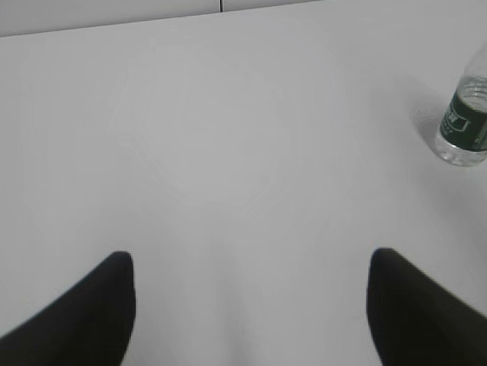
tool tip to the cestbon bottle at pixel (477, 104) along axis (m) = 0.31
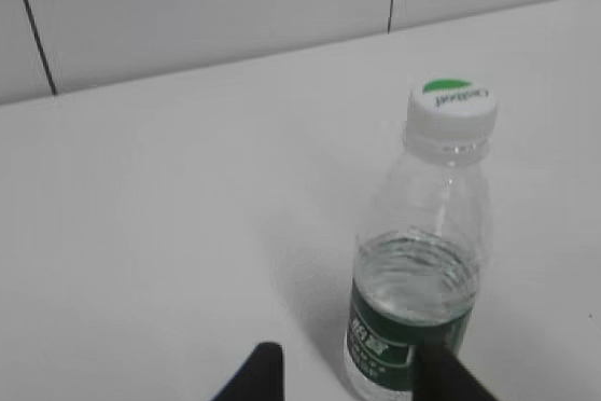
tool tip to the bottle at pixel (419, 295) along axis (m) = 0.10
